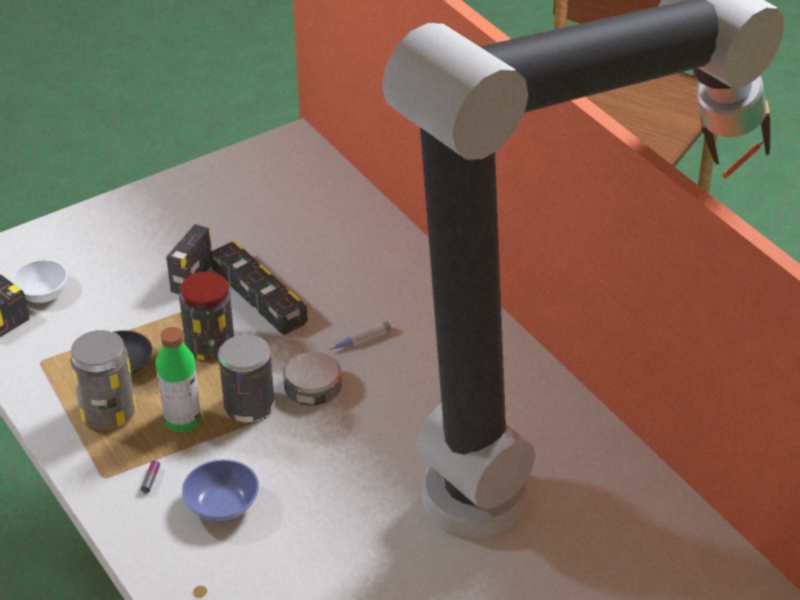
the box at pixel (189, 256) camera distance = 8.7 ft
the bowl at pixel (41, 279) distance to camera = 8.8 ft
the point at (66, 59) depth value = 15.0 ft
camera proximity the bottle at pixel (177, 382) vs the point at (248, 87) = The bottle at pixel (177, 382)
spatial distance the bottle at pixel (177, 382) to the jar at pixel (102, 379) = 0.3 ft
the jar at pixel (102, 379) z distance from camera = 7.8 ft
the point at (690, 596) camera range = 7.3 ft
